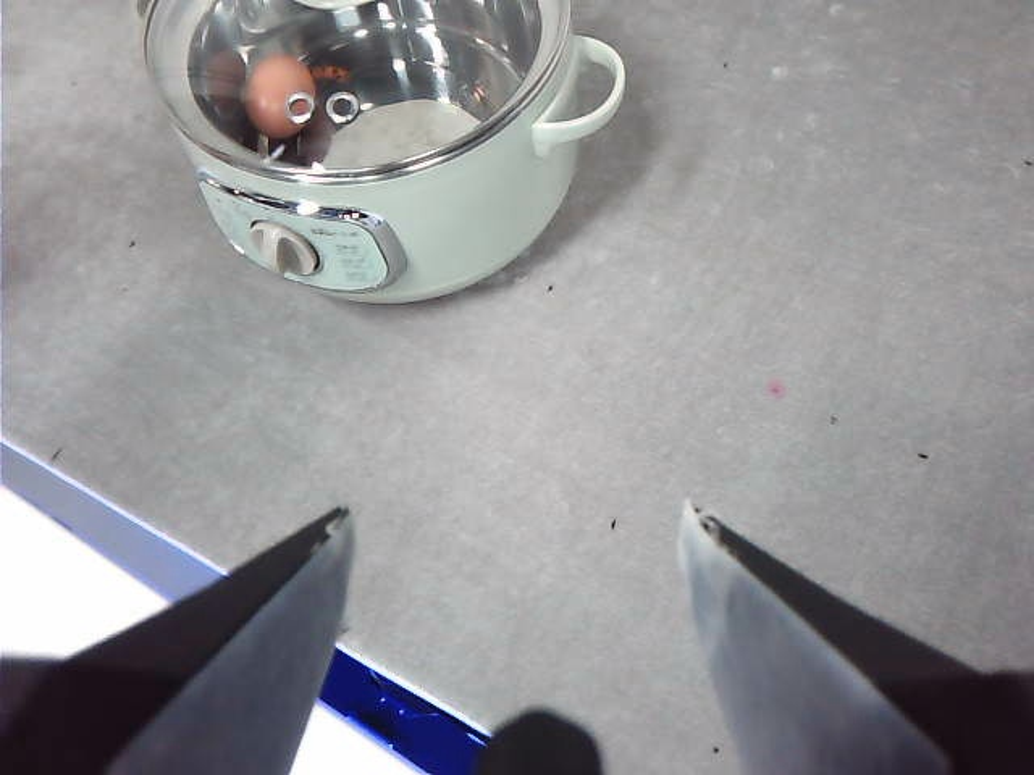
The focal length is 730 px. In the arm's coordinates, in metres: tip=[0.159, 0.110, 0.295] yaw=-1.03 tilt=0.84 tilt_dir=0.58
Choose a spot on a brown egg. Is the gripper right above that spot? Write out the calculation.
Brown egg: pixel (277, 86)
Going straight down, the gripper lands at: (542, 676)
Offset right in the image ≈ -0.165 m
Offset up in the image ≈ 0.333 m
Image right, in the arm's axes = (cos(yaw), sin(yaw)) = (cos(-1.03), sin(-1.03)) = (0.515, -0.857)
Image up, in the arm's axes = (-sin(yaw), cos(yaw)) = (0.857, 0.515)
Move = offset right × image right + offset up × image up = -0.165 × (0.515, -0.857) + 0.333 × (0.857, 0.515) = (0.200, 0.313) m
Target = tip + move = (0.159, 0.110) + (0.200, 0.313) = (0.359, 0.423) m
Distance to move = √(0.200² + 0.313²) = 0.371 m
Lined up (within 0.02 m)? 0.371 ≥ 0.02, so no
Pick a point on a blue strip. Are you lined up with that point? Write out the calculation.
Blue strip: pixel (382, 704)
Going straight down, the gripper lands at: (542, 676)
Offset right in the image ≈ -0.084 m
Offset up in the image ≈ -0.014 m
Image right, in the arm's axes = (cos(yaw), sin(yaw)) = (cos(-1.03), sin(-1.03)) = (0.515, -0.857)
Image up, in the arm's axes = (-sin(yaw), cos(yaw)) = (0.857, 0.515)
Move = offset right × image right + offset up × image up = -0.084 × (0.515, -0.857) + (-0.014) × (0.857, 0.515) = (-0.055, 0.065) m
Target = tip + move = (0.159, 0.110) + (-0.055, 0.065) = (0.104, 0.175) m
Distance to move = √((-0.055)² + 0.065²) = 0.085 m
Lined up (within 0.02 m)? 0.085 ≥ 0.02, so no
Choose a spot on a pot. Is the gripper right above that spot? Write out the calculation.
Pot: pixel (388, 176)
Going straight down, the gripper lands at: (542, 676)
Offset right in the image ≈ -0.077 m
Offset up in the image ≈ 0.223 m
Image right, in the arm's axes = (cos(yaw), sin(yaw)) = (cos(-1.03), sin(-1.03)) = (0.515, -0.857)
Image up, in the arm's axes = (-sin(yaw), cos(yaw)) = (0.857, 0.515)
Move = offset right × image right + offset up × image up = -0.077 × (0.515, -0.857) + 0.223 × (0.857, 0.515) = (0.151, 0.181) m
Target = tip + move = (0.159, 0.110) + (0.151, 0.181) = (0.310, 0.291) m
Distance to move = √(0.151² + 0.181²) = 0.236 m
Lined up (within 0.02 m)? 0.236 ≥ 0.02, so no
